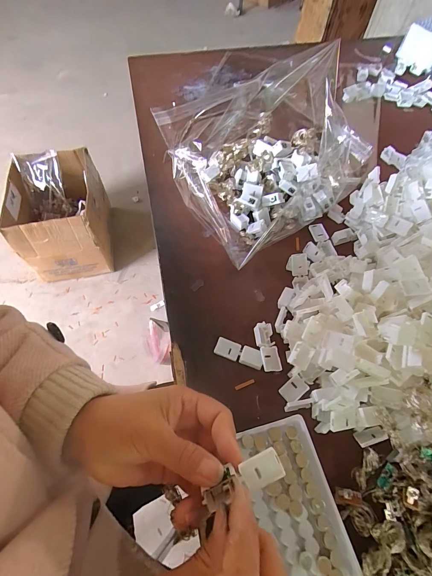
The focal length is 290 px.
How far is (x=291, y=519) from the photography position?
0.812ft

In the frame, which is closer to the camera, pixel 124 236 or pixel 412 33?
pixel 412 33

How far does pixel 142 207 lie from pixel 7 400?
4.078 ft

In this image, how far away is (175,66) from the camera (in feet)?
2.10

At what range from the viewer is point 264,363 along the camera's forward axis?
0.32 m

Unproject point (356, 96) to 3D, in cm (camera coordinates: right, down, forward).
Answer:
(27.8, -37.9, 58.5)

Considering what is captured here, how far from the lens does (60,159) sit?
3.753ft

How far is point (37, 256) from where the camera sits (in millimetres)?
1024

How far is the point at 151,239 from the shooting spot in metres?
1.28

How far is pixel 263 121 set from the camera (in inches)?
16.31

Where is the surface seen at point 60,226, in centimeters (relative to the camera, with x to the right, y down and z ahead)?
(-50.3, -19.9, 95.4)

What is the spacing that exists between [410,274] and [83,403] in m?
0.33

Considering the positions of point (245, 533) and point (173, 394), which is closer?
point (245, 533)

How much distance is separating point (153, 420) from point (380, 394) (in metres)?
0.22

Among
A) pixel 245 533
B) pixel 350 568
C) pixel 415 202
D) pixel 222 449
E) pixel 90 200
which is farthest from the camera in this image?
pixel 90 200

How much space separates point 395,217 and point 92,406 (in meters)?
0.41

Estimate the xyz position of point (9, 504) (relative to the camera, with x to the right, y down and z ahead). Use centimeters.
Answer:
(-13.3, 14.0, 19.1)

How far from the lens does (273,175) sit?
0.42 m

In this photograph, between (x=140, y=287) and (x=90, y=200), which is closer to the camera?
(x=90, y=200)

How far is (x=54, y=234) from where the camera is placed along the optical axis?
3.190 ft

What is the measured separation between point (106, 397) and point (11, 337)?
11.9cm

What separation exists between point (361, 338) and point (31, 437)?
0.30m

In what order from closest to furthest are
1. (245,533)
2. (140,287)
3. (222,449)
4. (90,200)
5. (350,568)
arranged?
(245,533), (222,449), (350,568), (90,200), (140,287)
